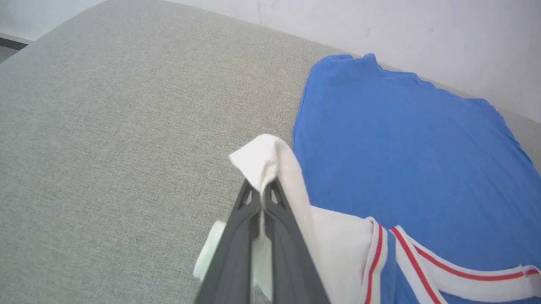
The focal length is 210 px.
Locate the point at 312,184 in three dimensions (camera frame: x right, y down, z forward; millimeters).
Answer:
(40, 34, 195)

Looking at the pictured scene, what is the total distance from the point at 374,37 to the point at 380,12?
58 mm

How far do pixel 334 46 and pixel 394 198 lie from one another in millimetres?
465

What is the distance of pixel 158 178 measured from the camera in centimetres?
18.4

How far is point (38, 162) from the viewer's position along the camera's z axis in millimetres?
178

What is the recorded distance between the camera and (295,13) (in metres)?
0.501

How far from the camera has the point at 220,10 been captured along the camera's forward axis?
533mm

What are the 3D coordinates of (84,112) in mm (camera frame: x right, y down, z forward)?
(-190, -36, 210)

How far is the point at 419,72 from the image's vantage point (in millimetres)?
542

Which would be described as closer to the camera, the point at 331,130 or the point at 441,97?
the point at 331,130

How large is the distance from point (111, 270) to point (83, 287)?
0.019 meters

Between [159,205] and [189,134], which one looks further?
[189,134]

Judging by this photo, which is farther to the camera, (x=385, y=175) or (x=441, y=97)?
(x=441, y=97)

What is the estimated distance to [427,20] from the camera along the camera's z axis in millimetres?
448

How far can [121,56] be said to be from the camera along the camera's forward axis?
26.6 centimetres

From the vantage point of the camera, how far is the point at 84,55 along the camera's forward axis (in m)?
0.260

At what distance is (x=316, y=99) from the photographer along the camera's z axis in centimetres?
25.6

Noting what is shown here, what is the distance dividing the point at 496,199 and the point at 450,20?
42.4 cm

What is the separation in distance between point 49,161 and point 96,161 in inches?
1.66

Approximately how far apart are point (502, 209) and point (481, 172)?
1.76 inches

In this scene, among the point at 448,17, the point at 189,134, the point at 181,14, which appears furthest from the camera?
the point at 448,17

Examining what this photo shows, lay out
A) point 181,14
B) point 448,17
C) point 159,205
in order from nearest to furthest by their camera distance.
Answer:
point 159,205, point 181,14, point 448,17

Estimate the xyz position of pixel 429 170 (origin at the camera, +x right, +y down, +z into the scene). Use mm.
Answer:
(178, 25, 229)
